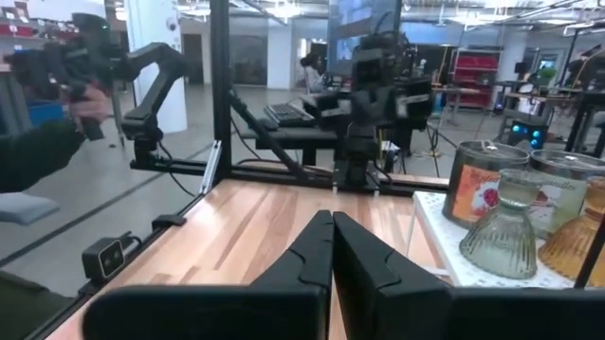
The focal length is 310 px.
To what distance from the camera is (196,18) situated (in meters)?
4.463

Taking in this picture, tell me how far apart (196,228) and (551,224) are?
1.775 ft

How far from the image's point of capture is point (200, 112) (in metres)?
4.408

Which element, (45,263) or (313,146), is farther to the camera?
(45,263)

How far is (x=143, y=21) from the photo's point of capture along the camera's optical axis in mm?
3414

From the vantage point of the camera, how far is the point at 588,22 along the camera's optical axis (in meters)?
4.122

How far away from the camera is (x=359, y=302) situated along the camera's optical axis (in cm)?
6.9

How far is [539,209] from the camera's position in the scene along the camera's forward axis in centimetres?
33.1

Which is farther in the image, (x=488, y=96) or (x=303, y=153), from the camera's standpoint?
(x=488, y=96)

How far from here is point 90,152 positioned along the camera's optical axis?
10.892 feet

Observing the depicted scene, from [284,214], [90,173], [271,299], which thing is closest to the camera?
[271,299]

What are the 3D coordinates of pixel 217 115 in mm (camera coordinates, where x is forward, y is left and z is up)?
(793, 216, 140)

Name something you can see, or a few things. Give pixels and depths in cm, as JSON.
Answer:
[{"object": "jar", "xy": [481, 179], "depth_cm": 34.7}, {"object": "grey-green holder", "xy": [512, 226], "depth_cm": 28.7}]

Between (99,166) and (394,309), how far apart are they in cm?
352.0

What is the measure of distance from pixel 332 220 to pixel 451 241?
300 mm

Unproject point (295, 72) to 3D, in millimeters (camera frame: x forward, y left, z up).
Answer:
(4584, 103, 1440)

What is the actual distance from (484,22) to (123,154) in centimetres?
504.1

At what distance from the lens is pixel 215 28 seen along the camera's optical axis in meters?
0.733
